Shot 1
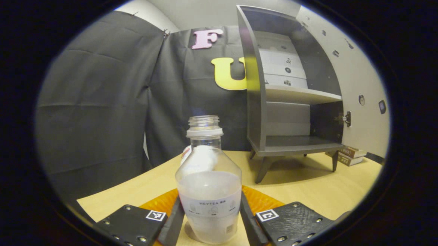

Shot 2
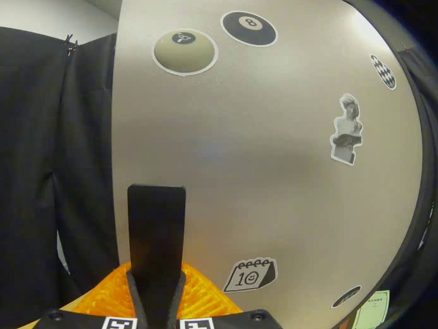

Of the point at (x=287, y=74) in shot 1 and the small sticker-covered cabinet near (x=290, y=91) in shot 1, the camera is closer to the small sticker-covered cabinet near (x=290, y=91) in shot 1.
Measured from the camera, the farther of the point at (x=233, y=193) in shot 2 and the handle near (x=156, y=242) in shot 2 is the point at (x=233, y=193) in shot 2.
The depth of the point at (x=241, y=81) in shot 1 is 75.5 centimeters.
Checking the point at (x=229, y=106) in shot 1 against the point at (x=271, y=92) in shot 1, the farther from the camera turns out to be the point at (x=229, y=106) in shot 1.
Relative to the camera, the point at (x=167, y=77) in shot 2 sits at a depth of 14.5 centimeters.
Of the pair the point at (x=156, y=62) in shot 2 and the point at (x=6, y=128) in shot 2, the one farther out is the point at (x=6, y=128) in shot 2.
